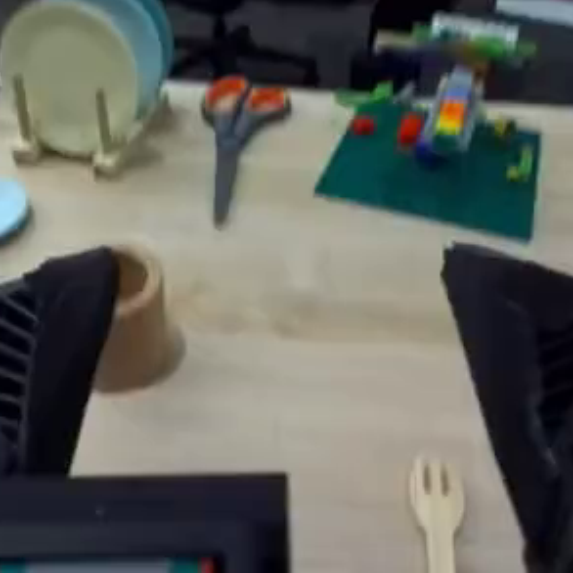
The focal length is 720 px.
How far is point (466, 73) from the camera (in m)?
0.537
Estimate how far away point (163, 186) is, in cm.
54.3
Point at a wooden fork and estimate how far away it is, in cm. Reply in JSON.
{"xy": [437, 505], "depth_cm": 33.7}
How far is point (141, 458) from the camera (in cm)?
35.8
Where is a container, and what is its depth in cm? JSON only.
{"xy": [132, 317], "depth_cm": 36.1}
